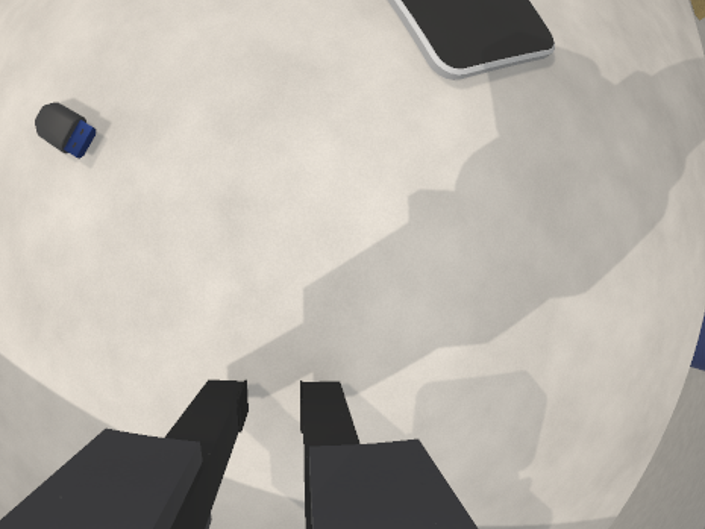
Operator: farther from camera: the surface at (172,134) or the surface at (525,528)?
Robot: The surface at (525,528) is more distant.
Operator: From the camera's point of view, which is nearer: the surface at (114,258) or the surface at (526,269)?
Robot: The surface at (114,258), by the look of it.
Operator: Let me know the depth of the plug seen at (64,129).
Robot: I'd say 9.7 centimetres.
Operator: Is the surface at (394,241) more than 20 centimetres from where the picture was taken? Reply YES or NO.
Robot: NO.
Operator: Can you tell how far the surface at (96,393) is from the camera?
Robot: That's 11.2 centimetres.
